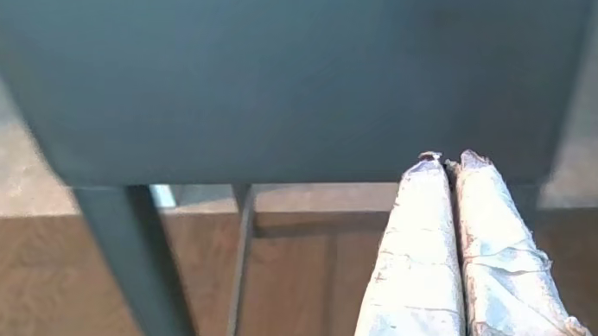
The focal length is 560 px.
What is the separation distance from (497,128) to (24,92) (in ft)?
0.998

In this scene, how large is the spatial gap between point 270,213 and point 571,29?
0.863 meters

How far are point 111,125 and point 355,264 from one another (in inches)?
26.82

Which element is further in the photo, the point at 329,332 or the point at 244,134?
the point at 329,332

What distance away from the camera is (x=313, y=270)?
1.011m

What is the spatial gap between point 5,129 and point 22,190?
23.8cm

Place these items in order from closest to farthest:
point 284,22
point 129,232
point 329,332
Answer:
1. point 284,22
2. point 129,232
3. point 329,332

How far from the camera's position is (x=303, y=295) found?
3.191ft

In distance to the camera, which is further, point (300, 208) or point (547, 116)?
point (300, 208)

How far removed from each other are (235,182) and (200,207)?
75.8 centimetres

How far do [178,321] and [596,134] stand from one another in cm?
105.6

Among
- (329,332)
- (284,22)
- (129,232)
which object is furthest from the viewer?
(329,332)

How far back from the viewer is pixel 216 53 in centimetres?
35.3

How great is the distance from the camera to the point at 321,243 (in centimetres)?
105.8

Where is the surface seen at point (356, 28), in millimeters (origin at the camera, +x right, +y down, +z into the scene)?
(35, -80, 328)

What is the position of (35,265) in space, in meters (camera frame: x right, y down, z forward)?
(-0.465, 0.180, 1.096)

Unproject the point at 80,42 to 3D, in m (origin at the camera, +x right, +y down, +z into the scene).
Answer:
(-0.124, -0.072, 0.361)

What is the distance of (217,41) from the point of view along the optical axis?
347 mm

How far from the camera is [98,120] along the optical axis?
15.71 inches

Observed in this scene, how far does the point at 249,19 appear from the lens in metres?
0.334

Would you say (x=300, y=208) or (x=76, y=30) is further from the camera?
(x=300, y=208)

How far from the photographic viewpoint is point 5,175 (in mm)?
1299

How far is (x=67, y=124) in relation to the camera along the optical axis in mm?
406
